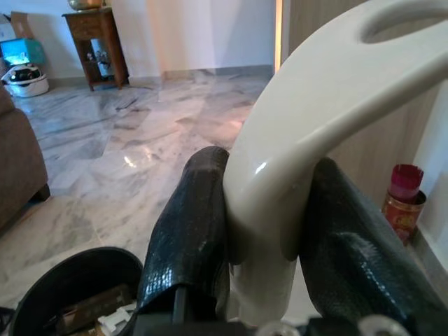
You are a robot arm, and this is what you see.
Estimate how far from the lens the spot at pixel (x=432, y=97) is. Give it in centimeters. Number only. 89.5
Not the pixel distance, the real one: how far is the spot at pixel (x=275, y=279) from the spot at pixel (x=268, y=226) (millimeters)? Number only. 26
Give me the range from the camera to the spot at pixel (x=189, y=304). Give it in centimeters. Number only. 7.0
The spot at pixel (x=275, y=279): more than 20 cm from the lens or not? Nope
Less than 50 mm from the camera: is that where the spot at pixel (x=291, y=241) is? Nope
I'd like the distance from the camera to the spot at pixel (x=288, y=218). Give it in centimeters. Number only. 6.3
